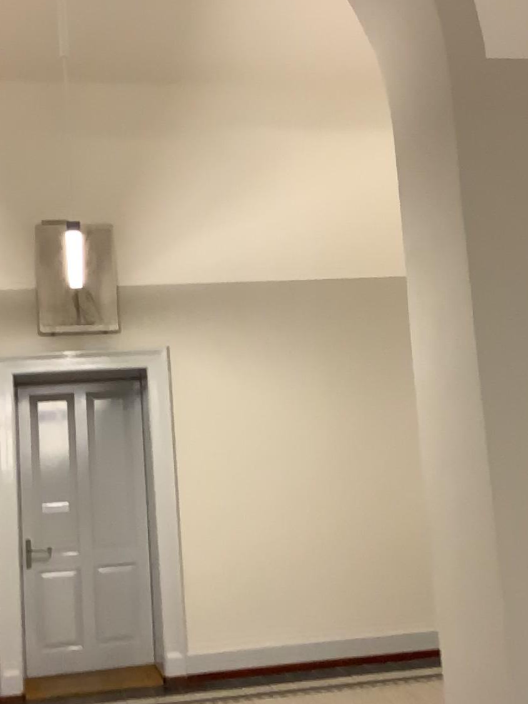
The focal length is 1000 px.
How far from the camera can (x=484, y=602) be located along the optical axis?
12.7ft

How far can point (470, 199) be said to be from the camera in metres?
3.79

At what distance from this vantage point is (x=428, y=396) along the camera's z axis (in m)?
3.99

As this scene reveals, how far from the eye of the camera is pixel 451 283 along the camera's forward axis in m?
3.84

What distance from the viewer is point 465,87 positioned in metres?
3.82
